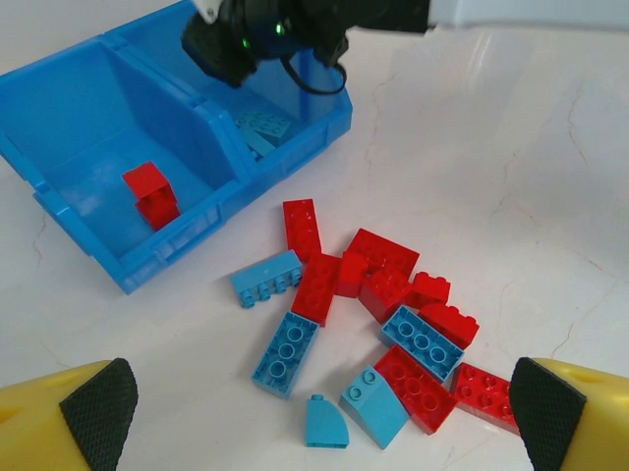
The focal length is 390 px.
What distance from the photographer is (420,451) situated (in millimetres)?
295

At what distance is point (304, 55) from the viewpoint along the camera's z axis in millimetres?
422

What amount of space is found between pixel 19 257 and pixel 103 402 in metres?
0.399

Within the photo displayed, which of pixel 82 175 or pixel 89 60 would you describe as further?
pixel 82 175

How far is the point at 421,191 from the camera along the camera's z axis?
1.446 feet

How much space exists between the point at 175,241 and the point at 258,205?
4.25 inches

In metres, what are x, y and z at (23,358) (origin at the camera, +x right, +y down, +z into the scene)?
(-0.253, 0.107, 0.332)

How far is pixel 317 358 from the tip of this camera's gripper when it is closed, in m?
0.251

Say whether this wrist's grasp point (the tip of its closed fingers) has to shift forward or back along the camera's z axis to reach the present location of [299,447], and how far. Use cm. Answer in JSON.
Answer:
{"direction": "forward", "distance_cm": 20.2}

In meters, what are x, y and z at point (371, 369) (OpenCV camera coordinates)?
(0.043, 0.102, 0.291)

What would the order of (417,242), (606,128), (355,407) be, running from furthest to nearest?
(606,128) > (417,242) > (355,407)

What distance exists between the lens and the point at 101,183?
17.30 inches

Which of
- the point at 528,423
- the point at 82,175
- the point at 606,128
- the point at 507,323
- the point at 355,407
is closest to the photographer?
the point at 528,423

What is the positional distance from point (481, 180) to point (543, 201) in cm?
7.1

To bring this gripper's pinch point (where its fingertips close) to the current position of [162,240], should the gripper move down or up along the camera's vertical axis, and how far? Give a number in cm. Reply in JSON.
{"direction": "up", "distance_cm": 3.0}

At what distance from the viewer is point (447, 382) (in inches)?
12.56

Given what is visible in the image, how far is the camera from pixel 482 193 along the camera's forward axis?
0.440m

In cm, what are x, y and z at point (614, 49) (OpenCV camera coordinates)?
(47.6, -29.5, 60.9)

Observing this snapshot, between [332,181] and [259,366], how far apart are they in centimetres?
22.8

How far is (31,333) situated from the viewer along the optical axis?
13.57 inches

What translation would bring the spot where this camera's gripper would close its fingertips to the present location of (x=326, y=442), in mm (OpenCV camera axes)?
(7, 112, 178)

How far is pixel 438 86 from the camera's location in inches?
21.69

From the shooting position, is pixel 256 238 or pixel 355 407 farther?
pixel 256 238

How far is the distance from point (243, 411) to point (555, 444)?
275mm

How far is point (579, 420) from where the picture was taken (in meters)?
0.070

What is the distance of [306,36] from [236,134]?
0.117 m

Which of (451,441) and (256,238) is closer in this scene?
(451,441)
